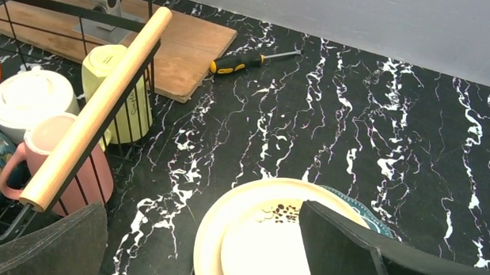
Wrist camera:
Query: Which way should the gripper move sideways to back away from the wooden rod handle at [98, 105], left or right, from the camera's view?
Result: Right
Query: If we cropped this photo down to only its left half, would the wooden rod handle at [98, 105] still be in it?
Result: Yes
